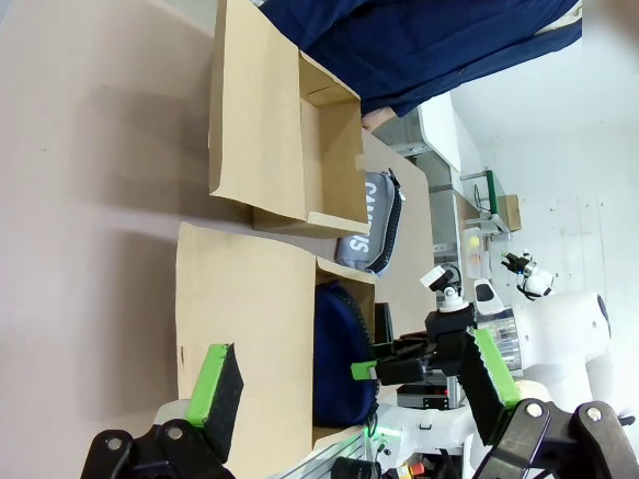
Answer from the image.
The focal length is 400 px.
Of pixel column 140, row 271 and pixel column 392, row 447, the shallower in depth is pixel column 140, row 271.
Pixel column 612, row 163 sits 2725 millimeters from the camera.
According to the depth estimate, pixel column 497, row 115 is 2954 millimeters from the camera.
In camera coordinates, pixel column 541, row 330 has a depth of 429 millimeters.
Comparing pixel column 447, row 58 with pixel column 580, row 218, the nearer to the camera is pixel column 447, row 58.
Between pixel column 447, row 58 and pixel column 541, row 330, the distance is 567 millimeters.
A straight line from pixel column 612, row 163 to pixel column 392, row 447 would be 3142 millimeters long.
